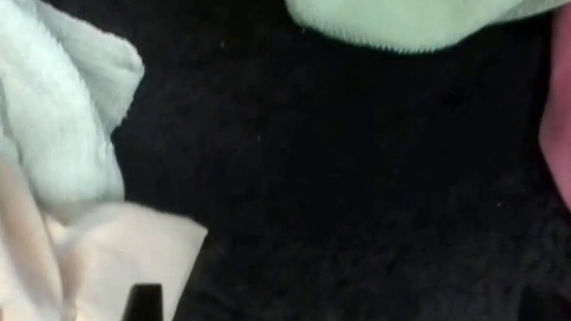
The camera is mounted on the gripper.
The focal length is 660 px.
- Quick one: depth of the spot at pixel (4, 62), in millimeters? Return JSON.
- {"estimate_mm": 246}
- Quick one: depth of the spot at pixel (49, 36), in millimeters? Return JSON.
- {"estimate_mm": 250}
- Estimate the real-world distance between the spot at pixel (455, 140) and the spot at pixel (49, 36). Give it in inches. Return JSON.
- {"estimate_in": 8}
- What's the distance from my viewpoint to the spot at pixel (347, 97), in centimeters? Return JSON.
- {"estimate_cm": 32}
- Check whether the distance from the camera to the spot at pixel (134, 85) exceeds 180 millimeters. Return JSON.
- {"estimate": true}
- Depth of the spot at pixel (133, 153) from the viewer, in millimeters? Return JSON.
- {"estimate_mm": 309}
